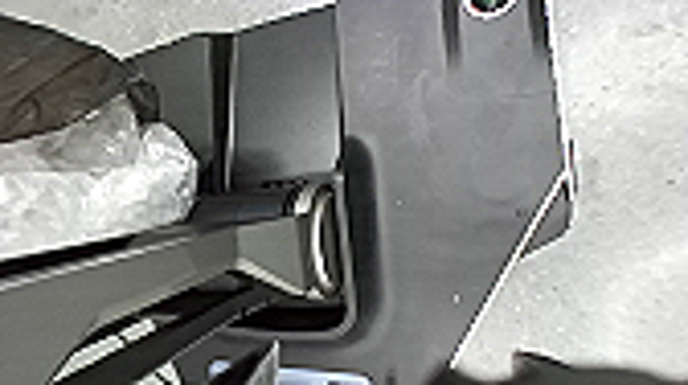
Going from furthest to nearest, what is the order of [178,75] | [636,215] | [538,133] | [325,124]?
[636,215] > [178,75] > [325,124] > [538,133]

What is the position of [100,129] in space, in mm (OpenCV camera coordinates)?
(-222, -58, 338)

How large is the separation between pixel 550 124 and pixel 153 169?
1.263 ft

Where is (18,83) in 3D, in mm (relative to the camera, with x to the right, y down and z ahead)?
(-247, -83, 281)

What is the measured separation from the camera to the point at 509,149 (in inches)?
14.40

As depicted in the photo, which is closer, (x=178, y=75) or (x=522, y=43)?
(x=522, y=43)

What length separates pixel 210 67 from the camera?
0.516 m

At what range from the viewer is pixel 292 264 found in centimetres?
31.7

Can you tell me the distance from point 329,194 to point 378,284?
110 millimetres

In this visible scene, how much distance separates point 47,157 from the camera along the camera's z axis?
0.303 metres

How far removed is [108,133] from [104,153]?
0.067 ft

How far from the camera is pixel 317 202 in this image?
347 millimetres

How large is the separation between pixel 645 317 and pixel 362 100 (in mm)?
572

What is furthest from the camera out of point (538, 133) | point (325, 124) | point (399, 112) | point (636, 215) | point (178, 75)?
point (636, 215)

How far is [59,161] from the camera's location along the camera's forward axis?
12.18 inches

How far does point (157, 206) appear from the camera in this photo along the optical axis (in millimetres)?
359

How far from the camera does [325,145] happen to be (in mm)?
476

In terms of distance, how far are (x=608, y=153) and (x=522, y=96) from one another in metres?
0.328

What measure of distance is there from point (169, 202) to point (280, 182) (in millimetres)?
150

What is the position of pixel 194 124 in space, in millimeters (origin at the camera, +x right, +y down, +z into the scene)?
(-206, -94, 513)

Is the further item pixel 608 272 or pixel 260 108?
pixel 608 272

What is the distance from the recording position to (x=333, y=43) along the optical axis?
485mm

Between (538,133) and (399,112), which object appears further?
(399,112)
